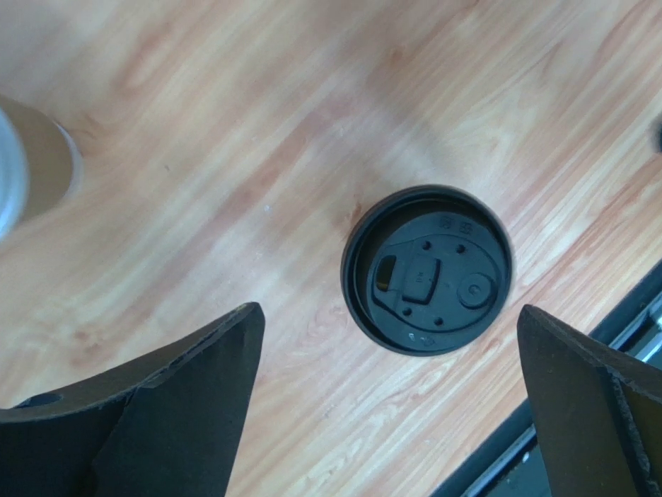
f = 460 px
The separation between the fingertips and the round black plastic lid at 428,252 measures 7.5cm.
